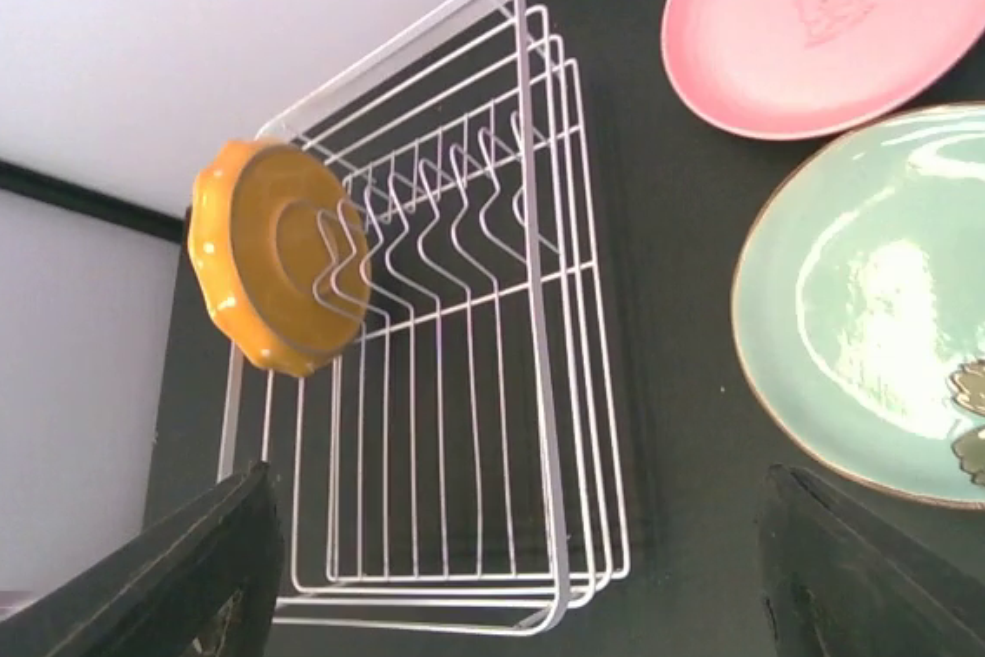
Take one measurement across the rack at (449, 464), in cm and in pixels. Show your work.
True size ≈ 52.5 cm
Opposite edges: (375, 50), (437, 629)
Size in pixels = √((437 − 375)² + (629 − 50)²) = 582 px
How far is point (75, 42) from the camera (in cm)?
64.7
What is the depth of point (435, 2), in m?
0.632
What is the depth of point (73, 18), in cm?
61.8
